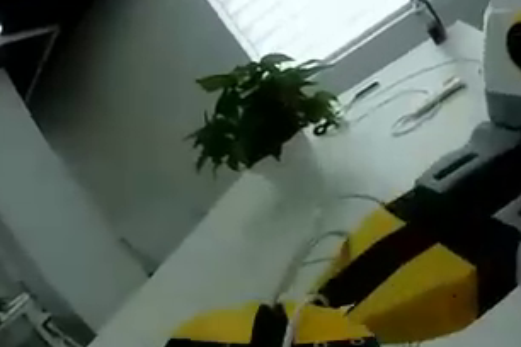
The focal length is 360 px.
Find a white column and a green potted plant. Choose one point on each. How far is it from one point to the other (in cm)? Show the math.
White column: at (34, 210), depth ≈ 221.2 cm
Green potted plant: at (269, 99), depth ≈ 81.0 cm
Gap across the image ≈ 178.8 cm
Depth gap = 221.2 − 81.0 = 140.2 cm
Straight-line distance = √(gap across the image² + depth gap²) = √(178.8² + 140.2²) = 227.2 cm
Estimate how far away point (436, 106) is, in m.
0.758
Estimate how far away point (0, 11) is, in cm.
213.8
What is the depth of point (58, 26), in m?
2.877
